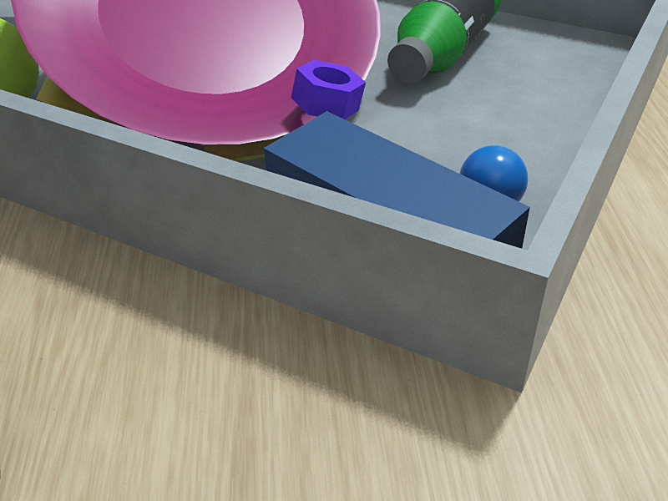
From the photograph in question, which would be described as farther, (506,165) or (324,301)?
(506,165)

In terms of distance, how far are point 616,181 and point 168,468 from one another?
323 mm

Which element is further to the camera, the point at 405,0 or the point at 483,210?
the point at 405,0

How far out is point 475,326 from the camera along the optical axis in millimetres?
347

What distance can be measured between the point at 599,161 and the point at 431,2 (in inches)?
9.54

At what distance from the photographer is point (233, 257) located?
40.4 cm

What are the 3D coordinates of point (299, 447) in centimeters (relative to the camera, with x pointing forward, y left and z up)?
(34.0, 1.5, -8.8)

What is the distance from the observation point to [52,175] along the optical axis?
440 mm

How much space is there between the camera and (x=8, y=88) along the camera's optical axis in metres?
0.520

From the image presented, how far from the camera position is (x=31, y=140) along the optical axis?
42.8 centimetres

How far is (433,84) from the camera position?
57.1cm

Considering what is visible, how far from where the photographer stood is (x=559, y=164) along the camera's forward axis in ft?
1.611

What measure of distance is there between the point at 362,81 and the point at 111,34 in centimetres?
17.4

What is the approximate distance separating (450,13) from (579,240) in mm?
239

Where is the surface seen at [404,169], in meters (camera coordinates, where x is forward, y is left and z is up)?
(0.415, -0.038, 0.044)

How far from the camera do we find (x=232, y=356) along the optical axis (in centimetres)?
38.0

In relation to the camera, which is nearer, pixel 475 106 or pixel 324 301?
pixel 324 301
